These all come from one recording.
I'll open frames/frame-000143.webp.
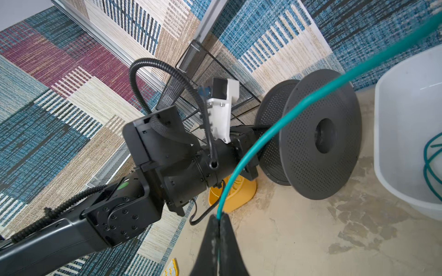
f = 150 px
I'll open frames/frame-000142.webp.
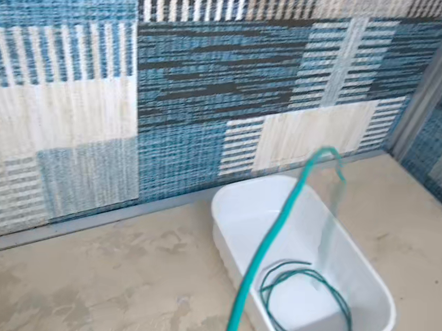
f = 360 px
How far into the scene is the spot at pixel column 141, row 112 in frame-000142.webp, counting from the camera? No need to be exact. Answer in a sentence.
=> The photo places the spot at pixel column 141, row 112 in frame-000142.webp at a depth of 48 centimetres.
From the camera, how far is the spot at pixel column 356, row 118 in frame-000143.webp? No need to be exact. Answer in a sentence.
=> From the look of it, the spot at pixel column 356, row 118 in frame-000143.webp is 27 centimetres from the camera.
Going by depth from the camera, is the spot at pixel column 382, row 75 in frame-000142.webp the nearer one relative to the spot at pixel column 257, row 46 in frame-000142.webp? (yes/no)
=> No
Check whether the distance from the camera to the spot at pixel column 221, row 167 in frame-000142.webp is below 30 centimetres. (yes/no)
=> No
